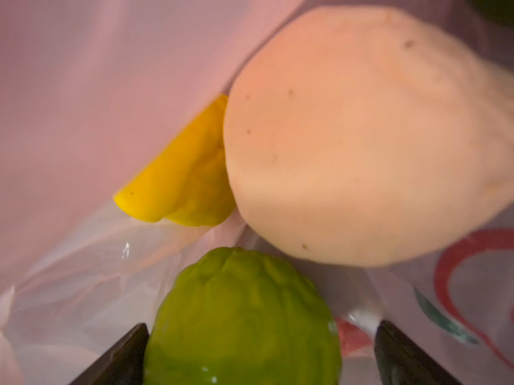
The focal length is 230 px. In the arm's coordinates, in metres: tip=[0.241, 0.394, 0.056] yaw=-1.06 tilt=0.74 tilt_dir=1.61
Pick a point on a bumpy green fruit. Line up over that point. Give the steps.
Bumpy green fruit: at (237, 288)
Where the gripper would land: (258, 335)
Offset right in the picture ≈ 0.000 m
Offset up in the picture ≈ 0.024 m
Picture right, in the arm's axes = (cos(yaw), sin(yaw)) = (cos(-1.06), sin(-1.06)) = (0.489, -0.872)
Picture up, in the arm's axes = (-sin(yaw), cos(yaw)) = (0.872, 0.489)
Move = offset right × picture right + offset up × picture up = 0.000 × (0.489, -0.872) + 0.024 × (0.872, 0.489) = (0.021, 0.012) m
New position = tip + move = (0.241, 0.394) + (0.021, 0.012) = (0.262, 0.406) m
Distance to move = √(0.021² + 0.012²) = 0.024 m
Lined up before moving (within 0.02 m)? 0.024 ≥ 0.02, so no
